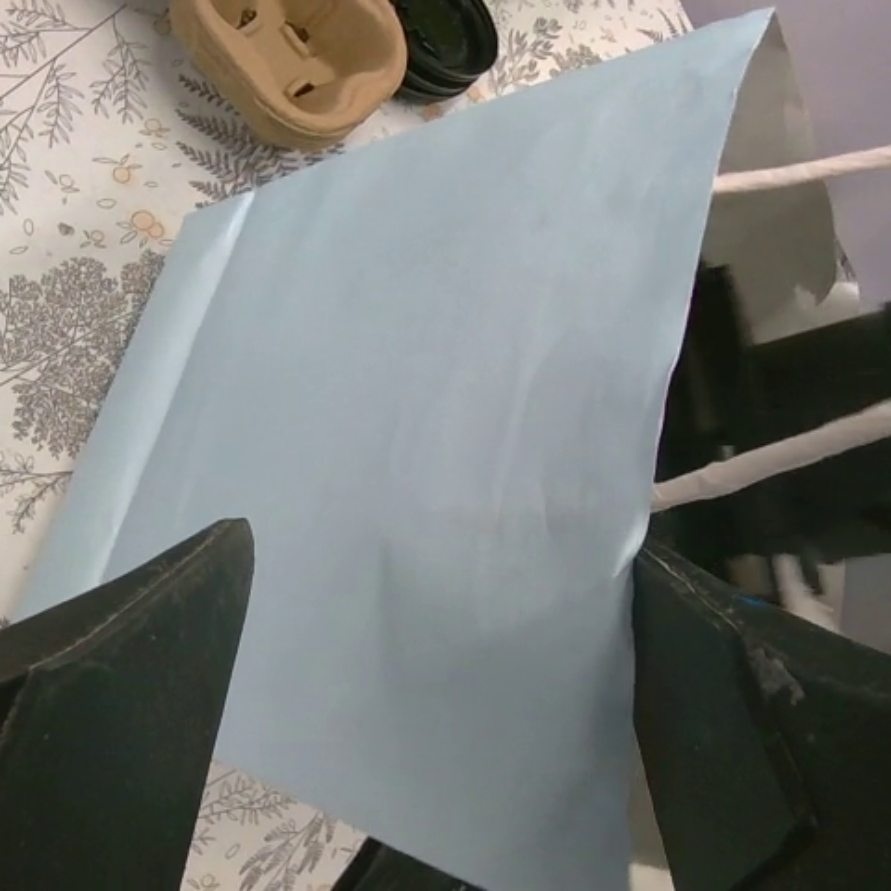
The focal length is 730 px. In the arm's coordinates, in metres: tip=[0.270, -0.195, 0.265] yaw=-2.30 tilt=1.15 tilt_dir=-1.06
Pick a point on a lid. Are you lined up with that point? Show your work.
Lid: at (450, 32)
Spot straight below the gripper: (398, 541)
Gap right in the picture ≈ 0.161 m
Gap up in the picture ≈ 0.336 m
Picture right, in the arm's axes = (cos(yaw), sin(yaw)) = (cos(-2.30), sin(-2.30)) = (-0.666, -0.746)
Picture up, in the arm's axes = (-sin(yaw), cos(yaw)) = (0.746, -0.666)
Move = gap right × picture right + gap up × picture up = 0.161 × (-0.666, -0.746) + 0.336 × (0.746, -0.666) = (0.143, -0.344) m
New position = tip + move = (0.270, -0.195) + (0.143, -0.344) = (0.413, -0.539) m
Length of the move = √(0.143² + (-0.344)²) = 0.373 m
Lined up (within 0.02 m)? 0.373 ≥ 0.02, so no
